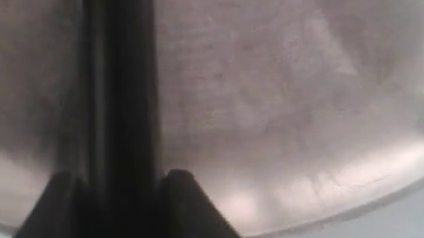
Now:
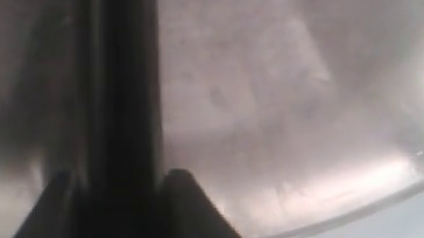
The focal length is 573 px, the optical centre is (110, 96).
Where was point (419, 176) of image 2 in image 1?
out of view
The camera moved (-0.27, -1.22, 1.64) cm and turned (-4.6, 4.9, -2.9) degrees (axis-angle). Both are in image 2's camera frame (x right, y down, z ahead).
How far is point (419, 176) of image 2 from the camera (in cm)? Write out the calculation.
Same point in image 1: out of view, so can't triangulate
Estimated depth: about 14.8 cm
